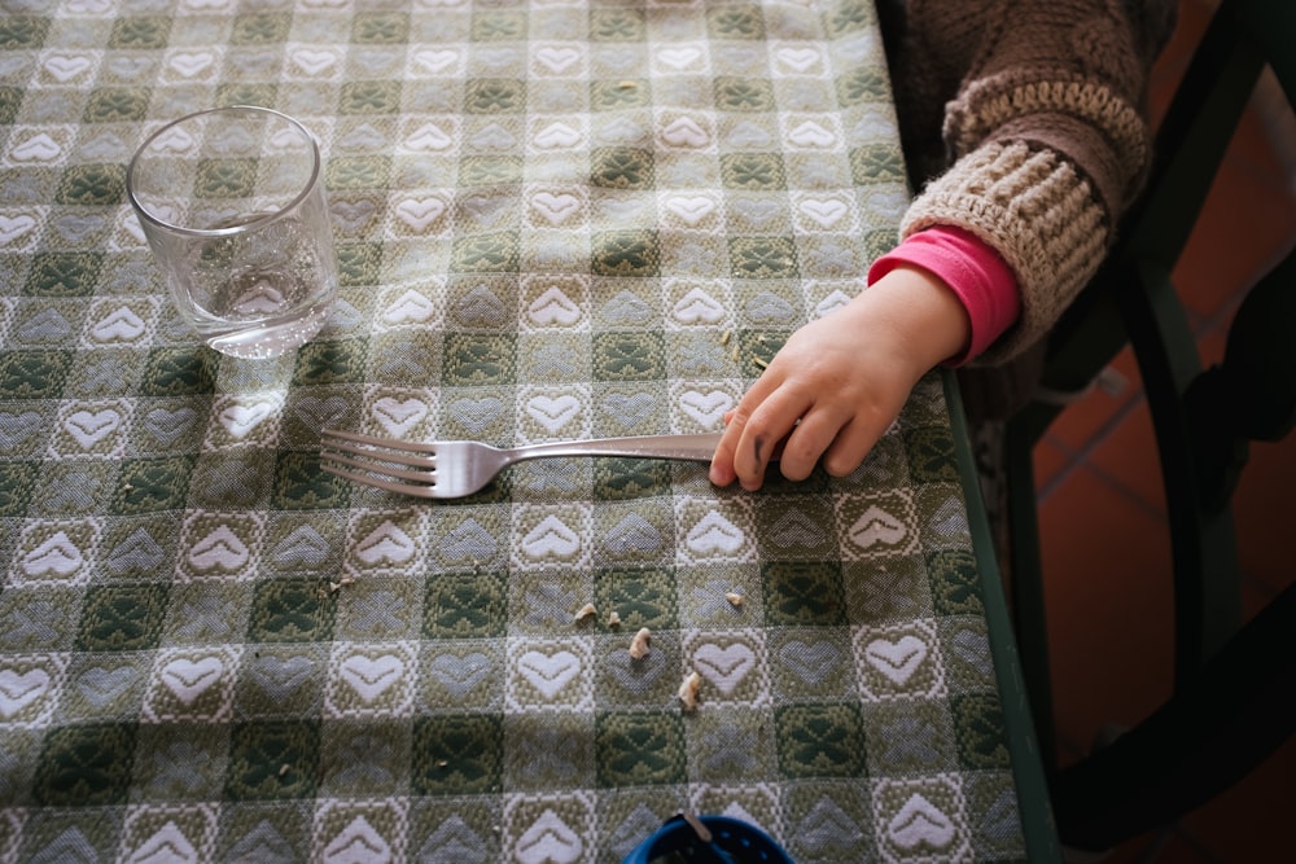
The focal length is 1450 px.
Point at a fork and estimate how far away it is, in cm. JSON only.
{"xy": [476, 460], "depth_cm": 54.3}
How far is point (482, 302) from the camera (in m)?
0.591
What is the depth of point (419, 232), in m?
0.617
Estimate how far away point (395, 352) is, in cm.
57.7
